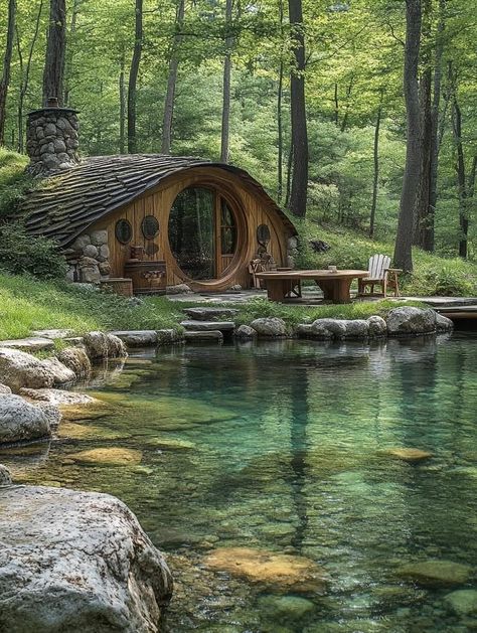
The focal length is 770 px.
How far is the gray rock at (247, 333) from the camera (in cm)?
1219.5
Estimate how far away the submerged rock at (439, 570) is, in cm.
378.1
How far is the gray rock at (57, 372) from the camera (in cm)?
842.2
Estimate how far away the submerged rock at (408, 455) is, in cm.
590.2
